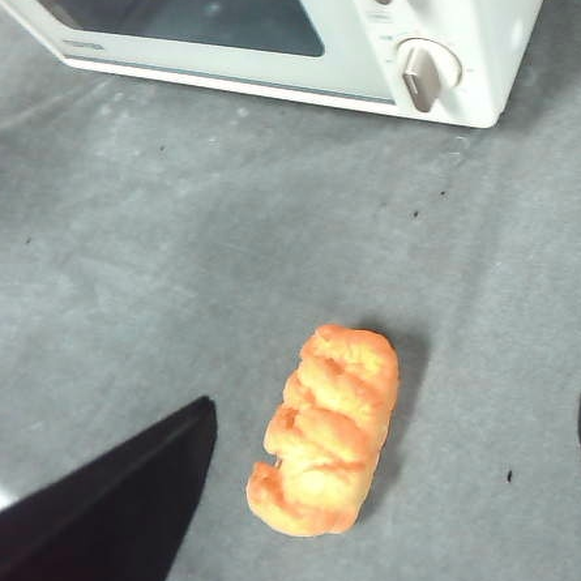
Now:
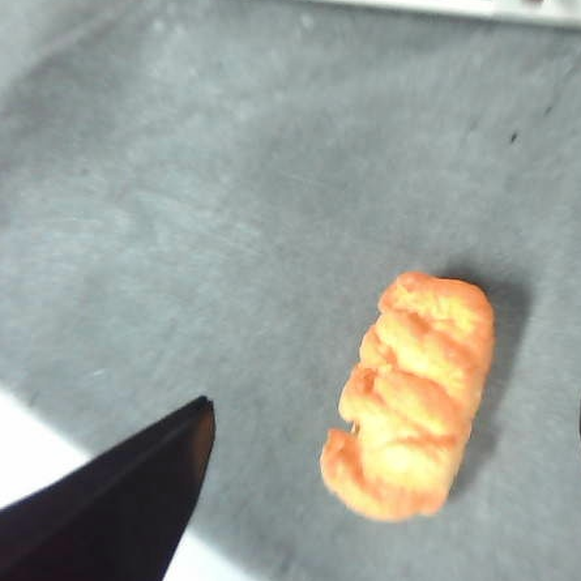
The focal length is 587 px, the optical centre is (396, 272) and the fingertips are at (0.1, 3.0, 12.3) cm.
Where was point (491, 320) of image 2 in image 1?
[395, 363]
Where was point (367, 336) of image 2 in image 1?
[290, 379]
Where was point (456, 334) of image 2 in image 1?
[364, 375]
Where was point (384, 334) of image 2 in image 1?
[304, 377]
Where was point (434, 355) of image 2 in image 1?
[346, 393]
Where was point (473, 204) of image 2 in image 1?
[382, 268]
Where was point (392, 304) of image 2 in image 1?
[312, 352]
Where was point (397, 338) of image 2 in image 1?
[315, 380]
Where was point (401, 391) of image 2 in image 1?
[318, 424]
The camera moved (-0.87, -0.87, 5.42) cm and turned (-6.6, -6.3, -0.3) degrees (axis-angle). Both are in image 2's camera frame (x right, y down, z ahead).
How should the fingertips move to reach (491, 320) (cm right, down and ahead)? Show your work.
Match in image 1: (395, 363)
Lens distortion: small
Without the rotation = (395, 363) rotated by (6.6, 6.3, 0.3) degrees = (459, 295)
Disparity in x = 459 - 491 = -32 px
Pixels from centre = 459 - 396 = 63 px
Depth = (focal length × move right - pixels from centre × move ahead) / disparity = (587 × (-0.87) - 63 × 5.42) / (-32) = (-510.69 - 341.46) / (-32) = -852.15 / (-32) = 26.6 cm
Right of the camera = (x - centre x) × depth / focal length = (491 - 396) × 26.6 / 587 = 4.3 cm
Down from the camera = (y - centre y) × depth / focal length = (320 - 272) × 26.6 / 587 = 2.2 cm
From the fingertips = (right, down, depth) - fingertips = (4.3, 2.2, 26.6) - (0.1, 3.0, 12.3) = (4.2, -0.8, 14.3) cm
Would closing now pinch that exact spot? no
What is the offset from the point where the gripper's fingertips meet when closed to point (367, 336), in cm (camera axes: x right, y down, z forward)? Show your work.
Match in image 1: (290, 379)
Lens distortion: small
Without the rotation = (290, 379) rotated by (6.6, 6.3, 0.3) degrees = (356, 309)
Disparity in y = 309 - 336 = -27 px
Pixels from centre = 309 - 272 = 37 px
Depth = (focal length × move down - pixels from centre × move ahead) / disparity = (587 × (-0.87) - 37 × 5.42) / (-27) = (-510.69 - 200.54) / (-27) = -711.23 / (-27) = 26.3 cm
Right of the camera = (x - centre x) × depth / focal length = (367 - 396) × 26.3 / 587 = -1.3 cm
Down from the camera = (y - centre y) × depth / focal length = (336 - 272) × 26.3 / 587 = 2.9 cm
From the fingertips = (right, down, depth) - fingertips = (-1.3, 2.9, 26.3) - (0.1, 3.0, 12.3) = (-1.4, -0.1, 14.0) cm
Would closing now pinch that exact spot? no
